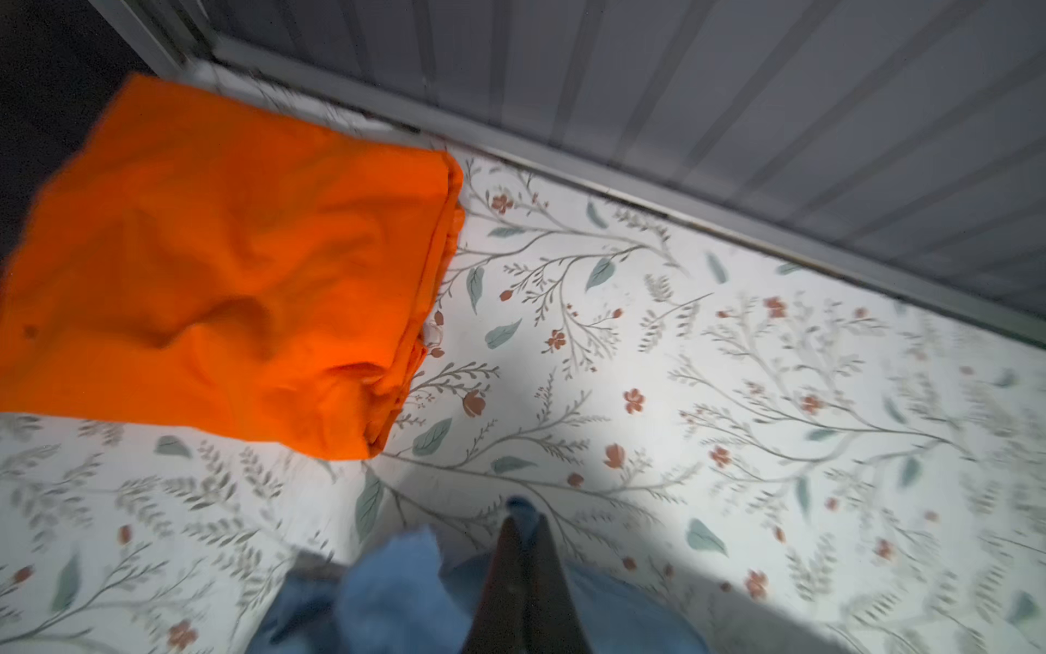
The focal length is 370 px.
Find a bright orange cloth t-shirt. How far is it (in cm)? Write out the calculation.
Location: (226, 266)
Endpoints: (187, 426), (267, 112)
Size in pixels = √((267 - 187)² + (426 - 112)²) = 324 px
Real size ≈ 20.0 cm
Depth = focal length · real size / size in pixels = 370 · 20.0 / 324 = 22.8 cm
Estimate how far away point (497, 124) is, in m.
0.33
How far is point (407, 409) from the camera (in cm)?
24.9
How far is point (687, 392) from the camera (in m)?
0.28
